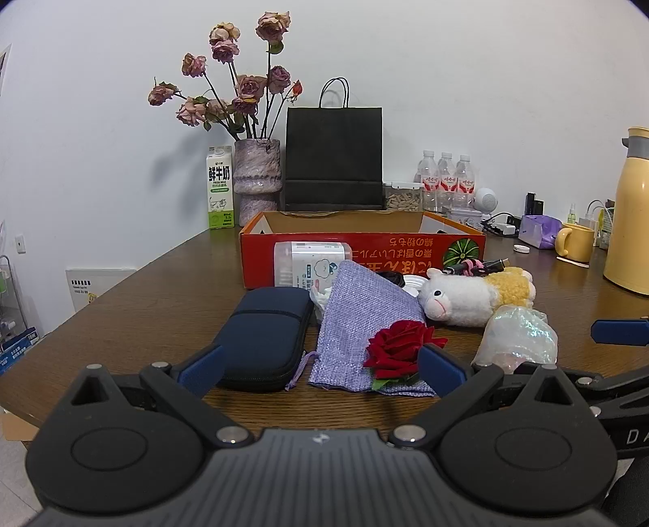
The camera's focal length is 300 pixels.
Question: The white container near 312,264 or the milk carton near 220,187: which one is nearer the camera? Use a full sentence.
Answer: Comparing the white container near 312,264 with the milk carton near 220,187, the nearer to the camera is the white container.

Question: Check whether the distance from the camera to the lilac woven pouch near 361,324 exceeds 400 mm.
Answer: No

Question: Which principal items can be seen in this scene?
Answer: The scene contains a vase of flowers, a black paper bag, a carton, water bottles, a red box, a clear jar, a dark blue case, a lilac cloth item, a red artificial rose, a plush toy, a yellow mug and a tall yellow flask.

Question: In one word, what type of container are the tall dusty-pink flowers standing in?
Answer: Vase

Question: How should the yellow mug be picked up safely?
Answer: It should be grasped securely by its handle or body and kept upright in case it contains liquid.

Question: Give the depth of the iridescent plastic bag near 519,337 relative to the camera. Use a full sentence.
Answer: Along the camera's viewing axis, the iridescent plastic bag near 519,337 is 166 mm out.

Question: how far apart the lilac woven pouch near 361,324 and the white container near 312,264
Use a full sentence.
Answer: The Euclidean distance from the lilac woven pouch near 361,324 to the white container near 312,264 measures 95 mm.

